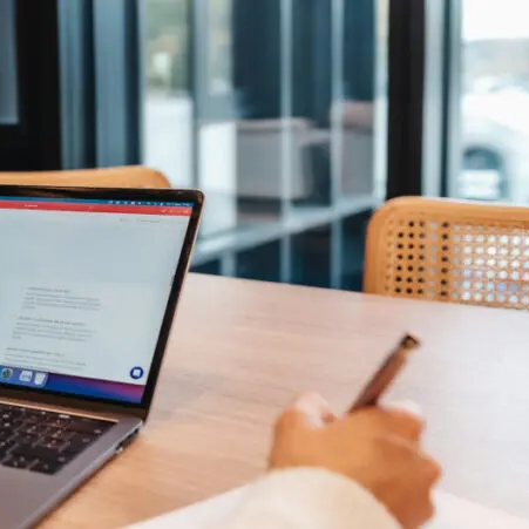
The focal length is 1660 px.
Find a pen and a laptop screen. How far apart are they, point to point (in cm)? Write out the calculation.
Pen: at (385, 374), depth ≈ 113.7 cm
Laptop screen: at (20, 291), depth ≈ 144.6 cm
Offset in the image plane ≈ 25.8 cm
Depth offset = 144.6 − 113.7 = 30.9 cm
Total distance = √(offset in the image plane² + depth offset²) = √(25.8² + 30.9²) = 40.3 cm
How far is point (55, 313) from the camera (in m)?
1.425
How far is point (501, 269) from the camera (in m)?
1.859
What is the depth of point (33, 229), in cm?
148.1
